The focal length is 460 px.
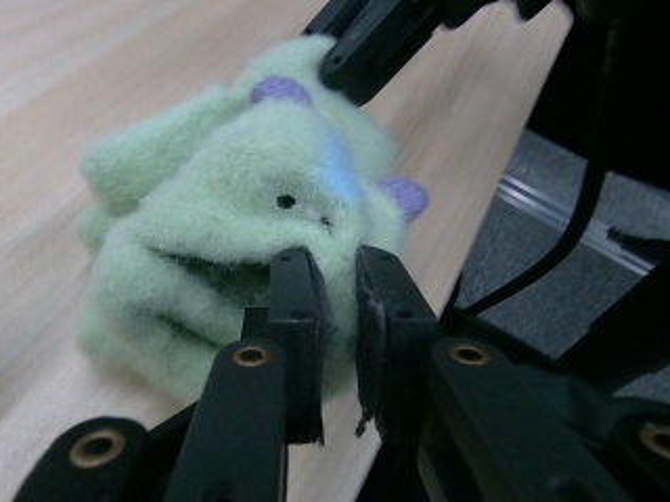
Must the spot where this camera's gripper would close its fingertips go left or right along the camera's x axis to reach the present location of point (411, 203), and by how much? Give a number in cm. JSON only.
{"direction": "right", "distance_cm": 1.9}

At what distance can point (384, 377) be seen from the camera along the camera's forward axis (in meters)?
0.075

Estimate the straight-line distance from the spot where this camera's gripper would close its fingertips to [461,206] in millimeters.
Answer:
118

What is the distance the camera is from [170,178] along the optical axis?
98mm

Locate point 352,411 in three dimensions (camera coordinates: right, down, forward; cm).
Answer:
(0.5, 5.2, 14.9)

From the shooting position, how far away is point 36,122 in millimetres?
175

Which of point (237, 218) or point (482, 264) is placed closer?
point (237, 218)

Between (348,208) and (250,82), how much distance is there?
0.063 metres

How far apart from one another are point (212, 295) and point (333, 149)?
0.041 metres

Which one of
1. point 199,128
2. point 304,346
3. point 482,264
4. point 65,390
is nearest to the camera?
point 304,346

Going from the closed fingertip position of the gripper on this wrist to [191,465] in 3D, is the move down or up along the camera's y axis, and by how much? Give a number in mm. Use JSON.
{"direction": "down", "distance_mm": 16}

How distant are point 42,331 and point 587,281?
1.099 metres

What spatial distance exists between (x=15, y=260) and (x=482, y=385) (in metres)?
0.152

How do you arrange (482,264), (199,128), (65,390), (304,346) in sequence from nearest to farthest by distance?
(304,346)
(199,128)
(65,390)
(482,264)

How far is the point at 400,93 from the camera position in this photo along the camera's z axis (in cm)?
24.4

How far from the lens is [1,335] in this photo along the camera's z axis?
0.131m

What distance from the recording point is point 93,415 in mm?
128

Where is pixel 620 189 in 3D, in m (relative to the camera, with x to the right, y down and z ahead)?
(0.706, -0.154, 1.189)

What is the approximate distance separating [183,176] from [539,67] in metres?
0.273

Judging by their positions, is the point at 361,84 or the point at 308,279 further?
the point at 361,84

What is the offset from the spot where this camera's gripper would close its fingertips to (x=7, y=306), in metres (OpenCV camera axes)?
(-0.104, 0.010, 0.022)

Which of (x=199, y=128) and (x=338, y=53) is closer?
(x=199, y=128)

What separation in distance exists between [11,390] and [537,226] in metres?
1.073

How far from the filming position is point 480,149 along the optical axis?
0.238 meters

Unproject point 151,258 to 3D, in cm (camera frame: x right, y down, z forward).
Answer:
(-3.8, 0.1, 9.0)

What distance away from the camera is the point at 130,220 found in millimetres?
92

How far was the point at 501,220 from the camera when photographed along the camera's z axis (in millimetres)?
1028
